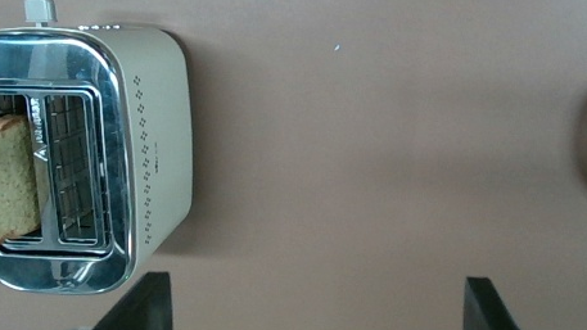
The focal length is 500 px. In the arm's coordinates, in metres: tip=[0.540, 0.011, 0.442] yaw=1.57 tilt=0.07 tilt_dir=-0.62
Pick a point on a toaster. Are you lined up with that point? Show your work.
Toaster: pixel (102, 90)
Spot straight below the gripper: (357, 113)
Gap right in the image ≈ -0.215 m
Gap up in the image ≈ 0.049 m
Image right, in the arm's axes = (cos(yaw), sin(yaw)) = (cos(1.57), sin(1.57)) = (0.001, 1.000)
Image up, in the arm's axes = (-sin(yaw), cos(yaw)) = (-1.000, 0.001)
Move = gap right × image right + gap up × image up = -0.215 × (0.001, 1.000) + 0.049 × (-1.000, 0.001) = (-0.049, -0.215) m
Goal = tip + move = (0.540, 0.011) + (-0.049, -0.215) = (0.491, -0.204) m
Distance to move = √((-0.049)² + (-0.215)²) = 0.221 m
Lined up (within 0.02 m)? 0.221 ≥ 0.02, so no
